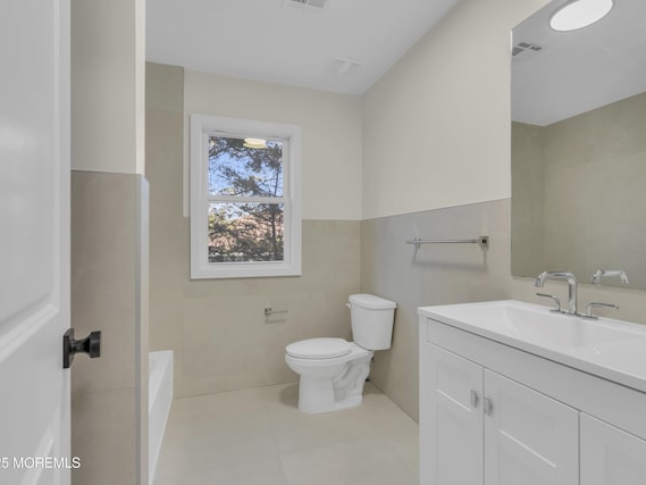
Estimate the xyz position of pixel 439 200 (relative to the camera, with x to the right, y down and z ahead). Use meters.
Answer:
(0.69, -0.25, 2.00)

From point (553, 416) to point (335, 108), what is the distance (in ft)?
8.66

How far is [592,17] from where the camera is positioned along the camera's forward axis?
1.24 metres

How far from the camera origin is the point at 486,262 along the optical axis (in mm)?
1667

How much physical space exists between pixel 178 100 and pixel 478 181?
2125 mm

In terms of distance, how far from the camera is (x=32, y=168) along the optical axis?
1.68 feet

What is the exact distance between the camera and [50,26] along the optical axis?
59 centimetres

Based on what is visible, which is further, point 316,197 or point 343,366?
point 316,197

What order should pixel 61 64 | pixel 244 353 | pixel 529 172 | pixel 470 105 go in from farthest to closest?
pixel 244 353 → pixel 470 105 → pixel 529 172 → pixel 61 64

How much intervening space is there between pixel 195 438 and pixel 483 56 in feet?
8.57

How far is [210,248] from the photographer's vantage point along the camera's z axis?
2.71 m

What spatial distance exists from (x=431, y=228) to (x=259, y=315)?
1479 millimetres

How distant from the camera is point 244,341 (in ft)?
8.77

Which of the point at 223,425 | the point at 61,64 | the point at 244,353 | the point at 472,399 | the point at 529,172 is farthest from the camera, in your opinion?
the point at 244,353

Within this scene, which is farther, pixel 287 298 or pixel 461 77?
pixel 287 298

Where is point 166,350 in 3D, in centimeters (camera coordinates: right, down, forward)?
(-113, 78, 250)

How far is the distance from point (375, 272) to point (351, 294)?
0.35m

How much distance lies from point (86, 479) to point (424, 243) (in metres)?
1.85

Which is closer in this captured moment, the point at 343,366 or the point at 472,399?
the point at 472,399

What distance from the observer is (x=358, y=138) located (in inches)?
117

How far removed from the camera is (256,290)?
270 centimetres

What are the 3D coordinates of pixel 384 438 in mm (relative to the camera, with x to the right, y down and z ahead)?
(363, 1158, 2008)

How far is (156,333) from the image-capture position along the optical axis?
2.47m
